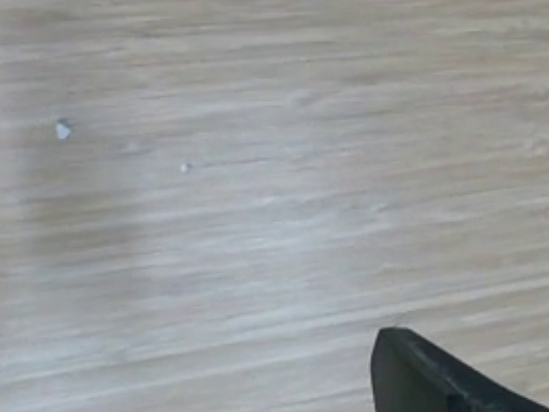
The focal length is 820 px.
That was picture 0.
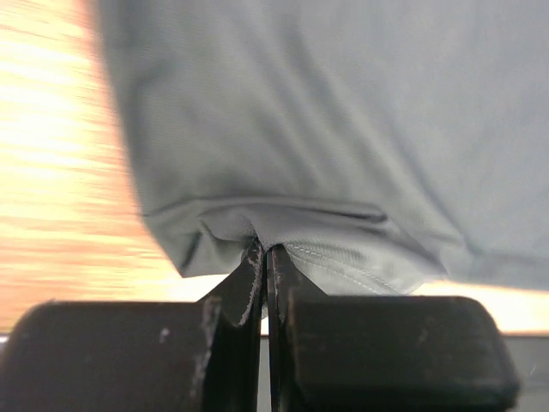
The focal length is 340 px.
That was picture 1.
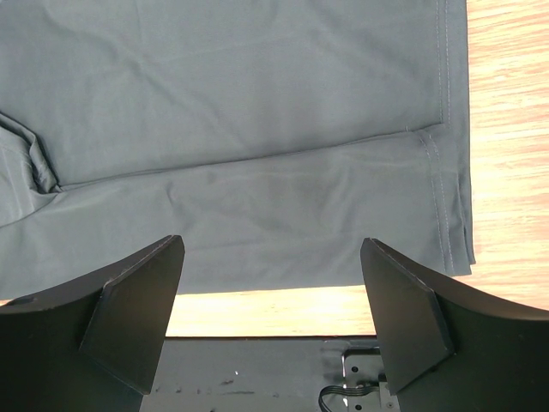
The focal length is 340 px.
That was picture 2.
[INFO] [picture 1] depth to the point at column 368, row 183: 198mm
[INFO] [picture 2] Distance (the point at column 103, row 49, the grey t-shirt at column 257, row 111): 158mm
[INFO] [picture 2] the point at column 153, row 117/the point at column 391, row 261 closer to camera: The point at column 391, row 261
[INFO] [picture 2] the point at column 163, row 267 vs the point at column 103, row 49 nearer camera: The point at column 163, row 267
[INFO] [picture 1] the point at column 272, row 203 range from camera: 186mm
